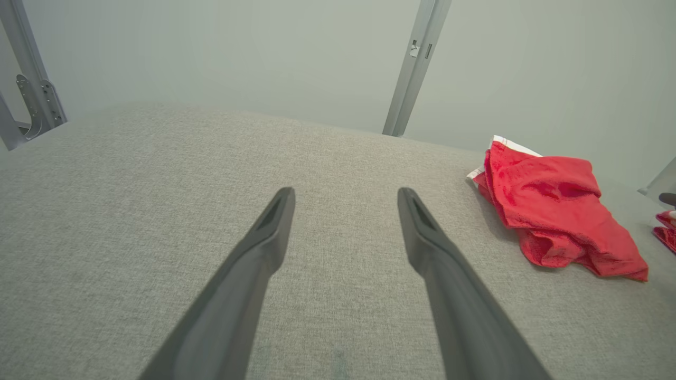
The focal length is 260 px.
(1) Depth check: which is nearer the camera, the point at (274, 36) or the garment at (555, 211)?
Solution: The garment at (555, 211).
(2) How far do you reckon the point at (155, 32) is from the garment at (555, 211)?
Solution: 881 millimetres.
(3) Is the point at (447, 74) set back farther from the camera than the point at (486, 173)? Yes or no?
Solution: Yes.
(4) Need the closer of the point at (561, 105) and the point at (286, 158) to the camera.
Solution: The point at (286, 158).
